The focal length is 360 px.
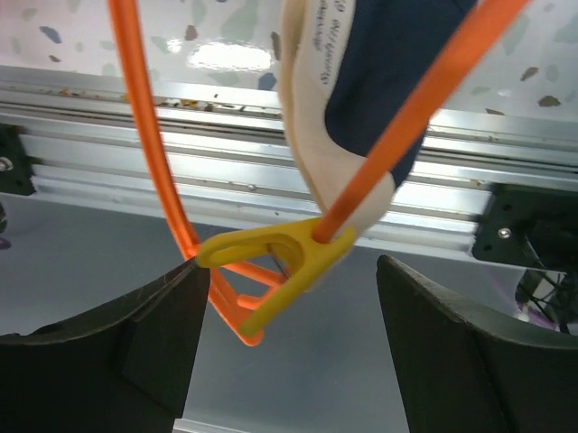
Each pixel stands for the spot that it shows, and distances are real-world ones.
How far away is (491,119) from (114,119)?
0.295 meters

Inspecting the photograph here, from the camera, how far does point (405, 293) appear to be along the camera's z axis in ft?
0.373

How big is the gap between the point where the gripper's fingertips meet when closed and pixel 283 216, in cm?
17.1

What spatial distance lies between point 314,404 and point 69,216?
1.277 ft

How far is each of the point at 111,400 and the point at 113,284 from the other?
1.276 feet

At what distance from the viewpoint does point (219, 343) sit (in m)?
0.445

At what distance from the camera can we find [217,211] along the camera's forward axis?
32.8 centimetres

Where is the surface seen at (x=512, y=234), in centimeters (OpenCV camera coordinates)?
(17.4, 1.0, 28.4)

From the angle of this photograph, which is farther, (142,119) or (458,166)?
(458,166)

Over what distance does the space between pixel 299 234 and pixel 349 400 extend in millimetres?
418

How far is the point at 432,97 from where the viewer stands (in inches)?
2.82

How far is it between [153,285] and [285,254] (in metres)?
0.046

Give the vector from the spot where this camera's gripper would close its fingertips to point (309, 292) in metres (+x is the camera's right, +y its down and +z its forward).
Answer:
(0.015, 0.055, 0.218)

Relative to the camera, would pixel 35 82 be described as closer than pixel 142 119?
No

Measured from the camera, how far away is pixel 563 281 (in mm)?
296

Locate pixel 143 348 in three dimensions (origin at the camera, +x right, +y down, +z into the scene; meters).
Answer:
(-0.037, 0.031, 0.086)

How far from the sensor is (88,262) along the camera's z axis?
0.402 meters

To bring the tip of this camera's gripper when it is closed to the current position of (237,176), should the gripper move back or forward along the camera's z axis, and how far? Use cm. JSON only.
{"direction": "forward", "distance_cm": 15.5}

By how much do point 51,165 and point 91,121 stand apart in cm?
7.2

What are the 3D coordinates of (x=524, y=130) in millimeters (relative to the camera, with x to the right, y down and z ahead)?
(159, -64, 245)

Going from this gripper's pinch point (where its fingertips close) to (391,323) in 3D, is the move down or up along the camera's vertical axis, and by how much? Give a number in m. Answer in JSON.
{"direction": "down", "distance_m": 0.019}

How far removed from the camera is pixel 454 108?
0.245 m

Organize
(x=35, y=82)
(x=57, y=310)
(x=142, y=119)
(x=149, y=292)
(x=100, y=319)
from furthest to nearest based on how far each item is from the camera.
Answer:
(x=57, y=310) → (x=35, y=82) → (x=142, y=119) → (x=149, y=292) → (x=100, y=319)

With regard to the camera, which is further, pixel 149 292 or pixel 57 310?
pixel 57 310

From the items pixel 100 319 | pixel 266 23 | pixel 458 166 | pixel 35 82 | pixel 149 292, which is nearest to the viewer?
pixel 100 319

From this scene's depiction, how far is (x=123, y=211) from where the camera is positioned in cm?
34.7

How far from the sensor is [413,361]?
0.349ft
